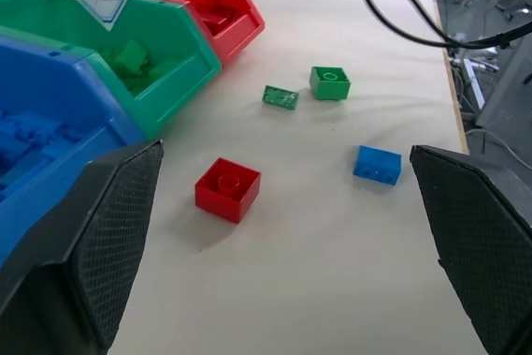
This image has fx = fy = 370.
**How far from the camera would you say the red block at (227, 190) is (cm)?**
22 cm

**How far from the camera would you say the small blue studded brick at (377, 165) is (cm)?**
26 cm

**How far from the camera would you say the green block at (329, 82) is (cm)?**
34 cm

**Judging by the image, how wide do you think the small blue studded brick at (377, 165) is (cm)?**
3 cm

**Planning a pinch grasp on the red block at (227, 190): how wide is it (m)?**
0.04 m

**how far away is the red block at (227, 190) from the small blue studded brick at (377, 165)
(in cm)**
11 cm

